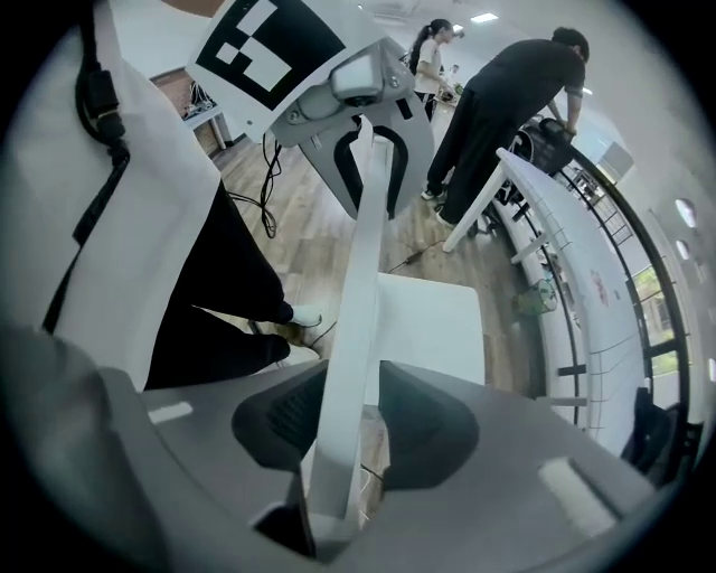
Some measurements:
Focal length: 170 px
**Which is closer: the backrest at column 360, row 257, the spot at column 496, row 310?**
The backrest at column 360, row 257.

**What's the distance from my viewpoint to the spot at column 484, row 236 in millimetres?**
1297 millimetres.

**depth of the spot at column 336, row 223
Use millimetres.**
1244 millimetres.

